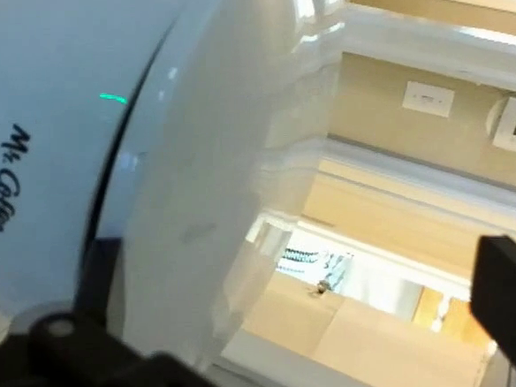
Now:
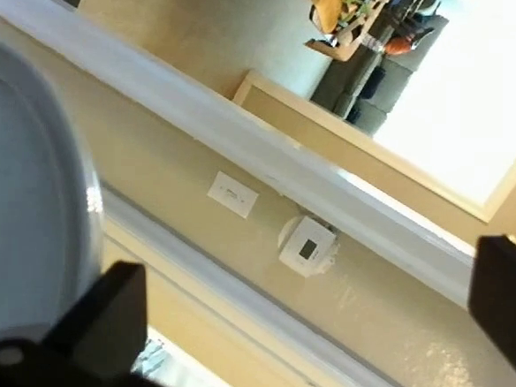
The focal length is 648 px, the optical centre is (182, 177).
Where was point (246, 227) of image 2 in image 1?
[450, 125]
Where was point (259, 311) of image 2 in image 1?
[489, 197]
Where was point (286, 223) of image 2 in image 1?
[491, 109]
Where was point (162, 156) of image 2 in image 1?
[346, 85]
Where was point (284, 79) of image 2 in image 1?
out of view
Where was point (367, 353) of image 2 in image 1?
out of view
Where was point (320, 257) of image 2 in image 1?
out of view
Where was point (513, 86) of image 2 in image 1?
out of view
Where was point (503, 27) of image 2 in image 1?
out of view
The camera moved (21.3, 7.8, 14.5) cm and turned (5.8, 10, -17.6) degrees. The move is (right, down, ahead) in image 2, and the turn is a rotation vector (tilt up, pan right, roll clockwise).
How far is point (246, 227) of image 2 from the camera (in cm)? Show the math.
Match in image 1: (450, 125)
Lens distortion: small
Without the rotation = (450, 125) rotated by (-5.8, -10, 17.6) degrees = (321, 253)
Parallax in x = 321 - 246 = 75 px
Pixels from centre = 321 - 182 = 139 px
Depth = (focal length · move right - pixels from centre · move ahead) / parallax = (648 · 21.3 - 139 · 14.5) / 75 = (13802.4 - 2015.5) / 75 = 11786.9 / 75 = 157.2 cm
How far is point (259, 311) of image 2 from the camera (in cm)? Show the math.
Match in image 1: (489, 197)
Lens distortion: small
Without the rotation = (489, 197) rotated by (-5.8, -10, 17.6) degrees = (336, 330)
Parallax in x = 336 - 259 = 77 px
Pixels from centre = 336 - 182 = 154 px
Depth = (focal length · move right - pixels from centre · move ahead) / parallax = (648 · 21.3 - 154 · 14.5) / 77 = (13802.4 - 2233) / 77 = 11569.4 / 77 = 150.3 cm
